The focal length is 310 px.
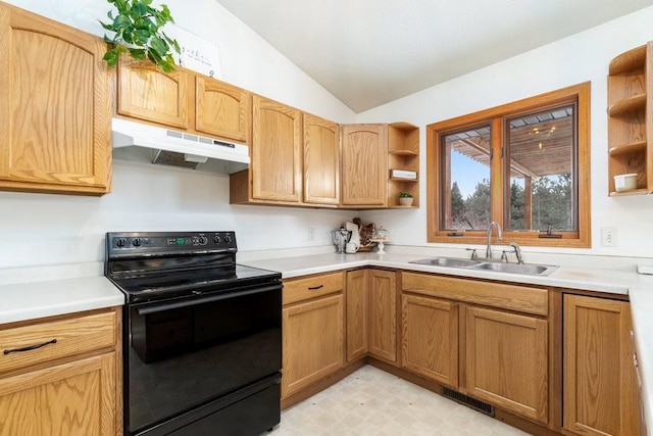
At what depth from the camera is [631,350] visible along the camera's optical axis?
1.40 metres

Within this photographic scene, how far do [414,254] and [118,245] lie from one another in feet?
7.51

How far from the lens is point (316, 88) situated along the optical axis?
9.77 feet

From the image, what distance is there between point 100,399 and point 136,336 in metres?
0.27

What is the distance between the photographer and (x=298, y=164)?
2387 millimetres

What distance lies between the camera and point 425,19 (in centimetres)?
210

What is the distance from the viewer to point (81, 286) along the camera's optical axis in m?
1.43

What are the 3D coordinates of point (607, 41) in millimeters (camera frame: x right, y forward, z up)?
(1772, 1927, 1113)

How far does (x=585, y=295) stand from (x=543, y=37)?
173 centimetres

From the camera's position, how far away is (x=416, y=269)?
2172 mm

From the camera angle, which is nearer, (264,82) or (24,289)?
(24,289)

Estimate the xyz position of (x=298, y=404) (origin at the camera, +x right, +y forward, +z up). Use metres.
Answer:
(-0.19, 2.04, -1.25)

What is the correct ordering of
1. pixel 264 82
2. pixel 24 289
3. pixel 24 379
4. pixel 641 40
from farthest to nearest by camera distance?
pixel 264 82, pixel 641 40, pixel 24 289, pixel 24 379

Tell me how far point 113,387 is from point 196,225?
1.08 metres

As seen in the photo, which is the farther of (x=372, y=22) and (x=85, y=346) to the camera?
(x=372, y=22)

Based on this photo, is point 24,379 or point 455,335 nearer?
point 24,379

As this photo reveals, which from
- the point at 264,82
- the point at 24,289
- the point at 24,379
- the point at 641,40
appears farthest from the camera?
the point at 264,82

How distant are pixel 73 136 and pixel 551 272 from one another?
2639mm

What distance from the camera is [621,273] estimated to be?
175 cm

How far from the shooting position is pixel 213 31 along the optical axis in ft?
7.29

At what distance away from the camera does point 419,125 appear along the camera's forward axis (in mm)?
2891

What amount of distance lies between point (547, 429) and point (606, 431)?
11.3 inches

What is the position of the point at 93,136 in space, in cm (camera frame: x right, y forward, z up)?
(-112, 147, 39)
